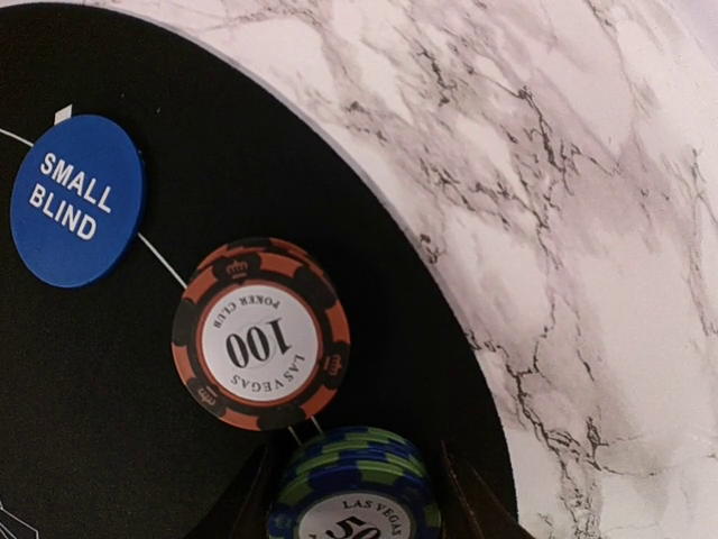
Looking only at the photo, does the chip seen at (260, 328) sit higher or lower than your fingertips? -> higher
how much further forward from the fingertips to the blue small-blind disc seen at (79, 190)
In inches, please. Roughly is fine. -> 1
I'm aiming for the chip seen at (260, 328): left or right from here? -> left
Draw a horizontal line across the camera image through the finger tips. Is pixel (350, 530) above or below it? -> below
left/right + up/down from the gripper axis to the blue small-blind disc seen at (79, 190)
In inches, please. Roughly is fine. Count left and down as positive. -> 3, -3
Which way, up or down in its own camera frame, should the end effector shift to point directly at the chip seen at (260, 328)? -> up
